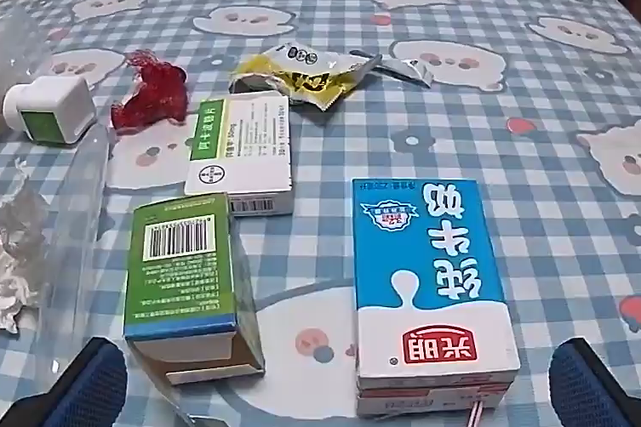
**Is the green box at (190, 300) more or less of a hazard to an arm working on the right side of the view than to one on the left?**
less

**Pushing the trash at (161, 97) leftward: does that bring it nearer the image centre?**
no

